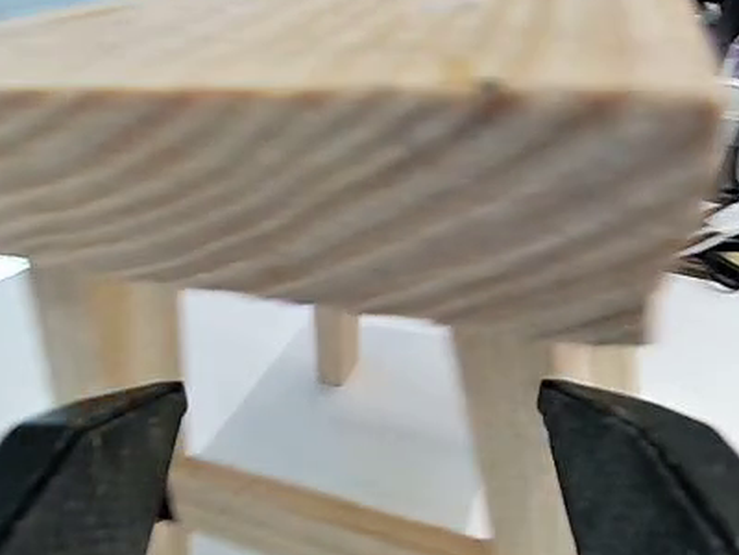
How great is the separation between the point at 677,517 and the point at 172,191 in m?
0.070

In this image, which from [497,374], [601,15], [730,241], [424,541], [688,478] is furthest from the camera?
[730,241]

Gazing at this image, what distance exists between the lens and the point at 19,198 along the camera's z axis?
7.8cm

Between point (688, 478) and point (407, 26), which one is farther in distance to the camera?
point (407, 26)

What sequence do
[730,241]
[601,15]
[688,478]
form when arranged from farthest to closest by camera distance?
[730,241] > [601,15] > [688,478]

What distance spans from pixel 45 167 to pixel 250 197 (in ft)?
0.092

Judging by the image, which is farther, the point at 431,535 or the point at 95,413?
the point at 431,535

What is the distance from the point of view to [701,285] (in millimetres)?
441

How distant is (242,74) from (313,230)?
1.9 centimetres

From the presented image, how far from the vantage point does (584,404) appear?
0.270 feet

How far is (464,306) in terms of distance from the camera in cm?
6.5

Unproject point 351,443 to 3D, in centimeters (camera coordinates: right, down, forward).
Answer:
(-1.0, 9.7, 32.0)

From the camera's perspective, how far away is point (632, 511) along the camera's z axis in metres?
0.068

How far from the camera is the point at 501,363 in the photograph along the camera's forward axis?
10.9 cm

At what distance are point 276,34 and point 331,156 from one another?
40 mm

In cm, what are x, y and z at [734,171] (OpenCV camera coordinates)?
(32.2, -9.1, 52.2)

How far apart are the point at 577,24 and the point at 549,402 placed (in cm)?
5.5

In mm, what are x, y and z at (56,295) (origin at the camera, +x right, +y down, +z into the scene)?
(-76, 4, 136)

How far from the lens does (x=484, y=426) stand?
113mm

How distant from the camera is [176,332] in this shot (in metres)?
0.166

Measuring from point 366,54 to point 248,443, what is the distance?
0.294m

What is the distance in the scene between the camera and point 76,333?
0.139m

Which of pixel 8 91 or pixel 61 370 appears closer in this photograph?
pixel 8 91
